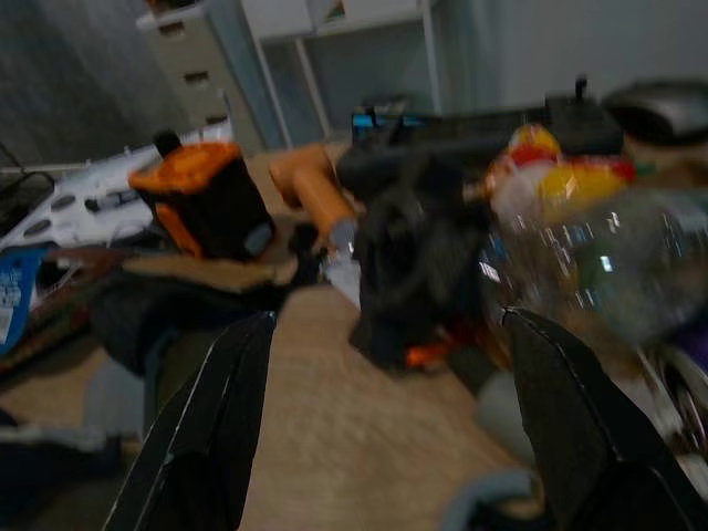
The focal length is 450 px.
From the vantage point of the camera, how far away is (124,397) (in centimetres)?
24.1

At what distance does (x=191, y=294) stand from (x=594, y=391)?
0.234m

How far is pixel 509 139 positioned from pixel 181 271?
0.242 m

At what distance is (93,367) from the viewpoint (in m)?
0.290

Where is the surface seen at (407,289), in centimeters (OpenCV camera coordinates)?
(2.2, 1.3, 19.5)

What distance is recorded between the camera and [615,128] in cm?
29.0

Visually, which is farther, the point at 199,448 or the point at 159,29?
the point at 159,29

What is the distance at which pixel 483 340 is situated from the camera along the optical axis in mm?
207

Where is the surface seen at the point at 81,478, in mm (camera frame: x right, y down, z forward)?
(-124, 99, 200)

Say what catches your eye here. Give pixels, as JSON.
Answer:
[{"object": "clear plastic bottle", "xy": [597, 254]}]

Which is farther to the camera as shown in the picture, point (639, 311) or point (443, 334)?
point (443, 334)

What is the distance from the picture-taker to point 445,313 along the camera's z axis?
0.194m

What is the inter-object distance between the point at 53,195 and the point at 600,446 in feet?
2.118

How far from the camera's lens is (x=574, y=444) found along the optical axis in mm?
75

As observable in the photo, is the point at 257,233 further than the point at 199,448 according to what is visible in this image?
Yes

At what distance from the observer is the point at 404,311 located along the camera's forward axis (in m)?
0.200

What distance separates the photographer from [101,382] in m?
0.257
